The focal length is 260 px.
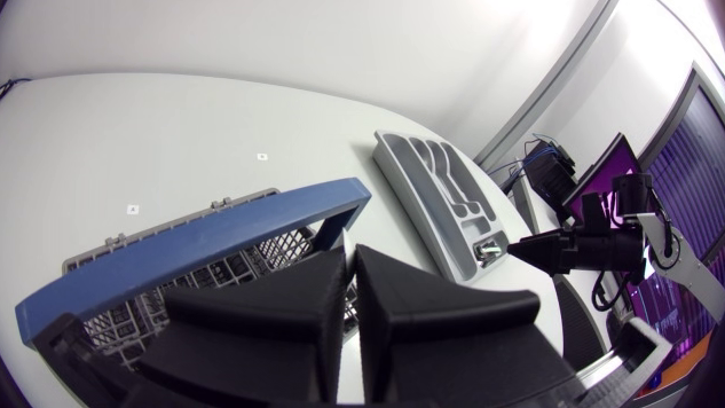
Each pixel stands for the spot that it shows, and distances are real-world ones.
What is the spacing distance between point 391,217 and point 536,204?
0.925 meters

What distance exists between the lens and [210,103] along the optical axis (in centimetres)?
42.3

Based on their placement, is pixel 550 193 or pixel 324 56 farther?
pixel 550 193

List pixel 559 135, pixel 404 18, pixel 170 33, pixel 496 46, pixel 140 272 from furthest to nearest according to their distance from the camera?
pixel 559 135, pixel 496 46, pixel 404 18, pixel 170 33, pixel 140 272

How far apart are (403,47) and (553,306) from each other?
878mm

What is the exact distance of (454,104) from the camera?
2.983 feet

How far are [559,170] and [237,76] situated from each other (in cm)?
135.7

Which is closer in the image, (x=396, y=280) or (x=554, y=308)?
(x=396, y=280)

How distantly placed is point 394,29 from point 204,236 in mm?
689

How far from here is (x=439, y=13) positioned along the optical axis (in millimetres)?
554

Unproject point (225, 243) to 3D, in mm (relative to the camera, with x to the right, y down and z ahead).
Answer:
(-50, 15, 85)

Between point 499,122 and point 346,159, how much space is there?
101.1cm

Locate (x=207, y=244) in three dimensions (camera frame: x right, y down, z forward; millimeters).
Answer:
(-55, 16, 81)

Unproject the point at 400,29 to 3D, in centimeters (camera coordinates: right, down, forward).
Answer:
(10.5, -45.9, 57.0)

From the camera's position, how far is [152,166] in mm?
288

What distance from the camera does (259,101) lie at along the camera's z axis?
49.9 cm

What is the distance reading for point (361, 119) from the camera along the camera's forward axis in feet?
2.154

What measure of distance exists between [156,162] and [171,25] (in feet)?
1.056

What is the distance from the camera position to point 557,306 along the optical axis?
0.587 meters

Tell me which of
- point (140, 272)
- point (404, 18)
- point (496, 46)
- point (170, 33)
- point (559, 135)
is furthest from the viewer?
point (559, 135)

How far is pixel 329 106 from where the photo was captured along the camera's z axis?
622 millimetres

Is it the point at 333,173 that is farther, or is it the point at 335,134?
the point at 335,134

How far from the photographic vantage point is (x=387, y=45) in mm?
603
